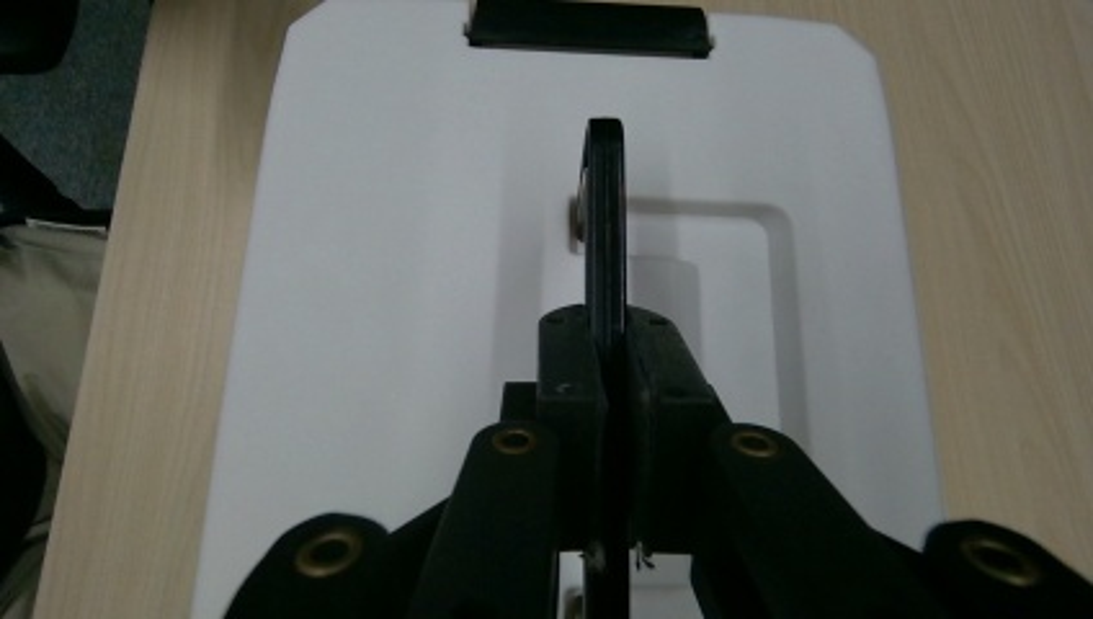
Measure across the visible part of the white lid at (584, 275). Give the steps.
Actual size: about 18.3 cm
Opposite edges: (237, 313), (903, 241)
Apparent size = sqrt((903 - 237)^2 + (313 - 241)^2) = 670 px
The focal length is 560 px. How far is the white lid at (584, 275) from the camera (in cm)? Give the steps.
Distance = focal length * actual size / apparent size = 560 * 18.3 / 670 = 15.3 cm
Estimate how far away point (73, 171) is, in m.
1.019
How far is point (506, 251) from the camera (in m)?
0.148
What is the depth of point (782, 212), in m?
0.163
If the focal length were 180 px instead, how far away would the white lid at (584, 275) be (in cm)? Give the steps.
Distance = focal length * actual size / apparent size = 180 * 18.3 / 670 = 4.9 cm
